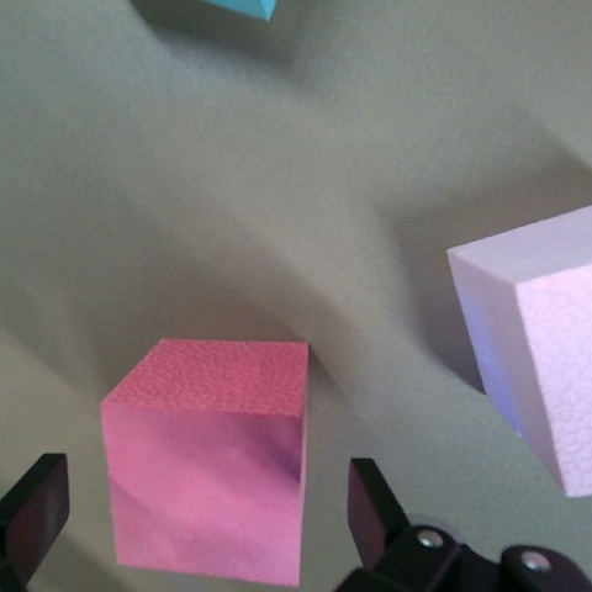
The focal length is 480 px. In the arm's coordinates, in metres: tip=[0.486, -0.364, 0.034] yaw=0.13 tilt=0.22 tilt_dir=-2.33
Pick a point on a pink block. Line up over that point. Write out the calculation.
Pink block: at (204, 422)
Where the gripper would land: (209, 482)
Gap right in the picture ~ 0.004 m
Gap up in the picture ~ 0.033 m
Picture right, in the arm's axes = (cos(yaw), sin(yaw)) = (cos(0.13), sin(0.13)) = (0.992, 0.130)
Picture up, in the arm's axes = (-sin(yaw), cos(yaw)) = (-0.130, 0.992)
Move = gap right * picture right + gap up * picture up = 0.004 * (0.992, 0.130) + 0.033 * (-0.130, 0.992) = (0.000, 0.033) m
New position = tip + move = (0.486, -0.364) + (0.000, 0.033) = (0.486, -0.331) m
Distance to move = sqrt(0.000**2 + 0.033**2) = 0.033 m
Already lined up (within 0.02 m)? 0.033 >= 0.02, so no
